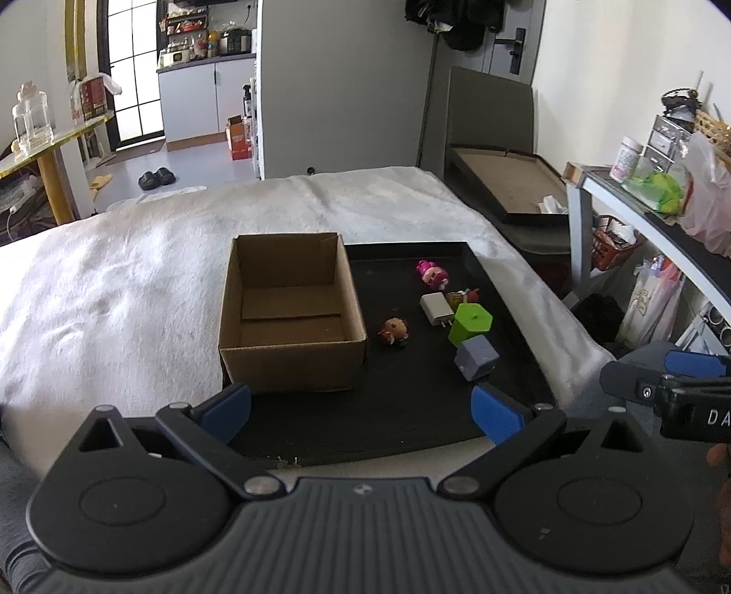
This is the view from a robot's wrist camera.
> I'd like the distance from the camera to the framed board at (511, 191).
roughly 85.6 centimeters
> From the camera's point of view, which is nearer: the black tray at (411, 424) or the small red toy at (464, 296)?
the black tray
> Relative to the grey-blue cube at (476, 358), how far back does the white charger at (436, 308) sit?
roughly 8.8 centimeters
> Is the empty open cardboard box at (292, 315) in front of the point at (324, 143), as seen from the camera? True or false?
true
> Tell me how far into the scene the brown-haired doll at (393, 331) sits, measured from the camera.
roughly 44.0 centimeters
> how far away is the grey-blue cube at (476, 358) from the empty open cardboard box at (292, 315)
roughly 24.8 centimeters
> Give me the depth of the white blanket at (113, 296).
roughly 47.9 centimeters
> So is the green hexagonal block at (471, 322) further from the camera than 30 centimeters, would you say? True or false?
true
